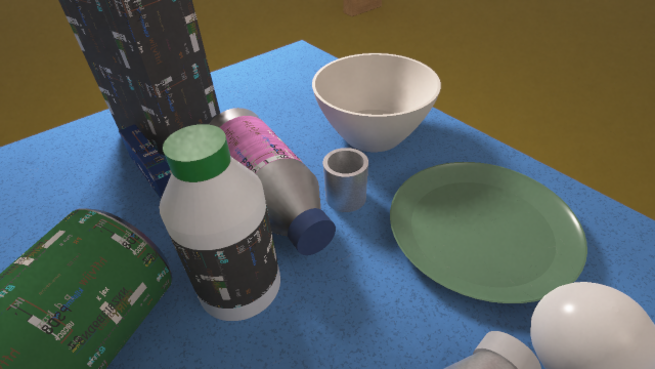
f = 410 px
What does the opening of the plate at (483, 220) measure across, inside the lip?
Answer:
approximately 133 mm
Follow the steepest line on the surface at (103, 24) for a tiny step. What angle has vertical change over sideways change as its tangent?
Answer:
approximately 90 deg
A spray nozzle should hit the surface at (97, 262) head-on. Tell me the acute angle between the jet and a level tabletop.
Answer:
approximately 55 deg
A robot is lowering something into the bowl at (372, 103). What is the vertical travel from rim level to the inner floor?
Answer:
approximately 49 mm
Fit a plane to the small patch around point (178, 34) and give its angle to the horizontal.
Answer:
approximately 90 deg
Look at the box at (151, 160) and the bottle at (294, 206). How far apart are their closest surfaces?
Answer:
approximately 31 mm
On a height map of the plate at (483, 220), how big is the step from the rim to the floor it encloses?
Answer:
approximately 8 mm
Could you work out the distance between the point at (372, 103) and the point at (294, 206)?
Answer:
approximately 190 mm
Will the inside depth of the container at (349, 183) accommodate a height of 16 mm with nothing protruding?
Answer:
yes
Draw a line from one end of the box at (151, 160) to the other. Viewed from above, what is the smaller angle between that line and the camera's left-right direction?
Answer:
approximately 51 deg
